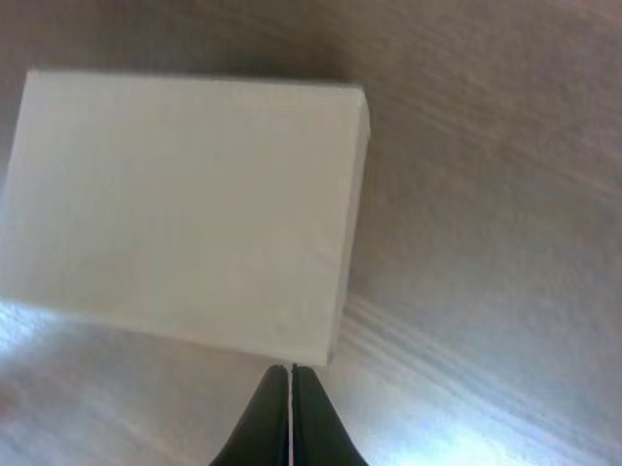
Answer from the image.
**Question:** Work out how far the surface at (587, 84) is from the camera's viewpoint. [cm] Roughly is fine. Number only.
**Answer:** 28

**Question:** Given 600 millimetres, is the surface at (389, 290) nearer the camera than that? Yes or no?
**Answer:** yes

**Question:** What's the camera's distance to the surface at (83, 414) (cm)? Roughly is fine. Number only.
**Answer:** 37

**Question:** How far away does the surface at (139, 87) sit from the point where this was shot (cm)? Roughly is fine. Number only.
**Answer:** 23

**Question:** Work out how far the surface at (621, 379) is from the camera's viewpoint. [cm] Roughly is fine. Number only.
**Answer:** 30

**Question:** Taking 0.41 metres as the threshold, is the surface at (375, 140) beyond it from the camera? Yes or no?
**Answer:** no

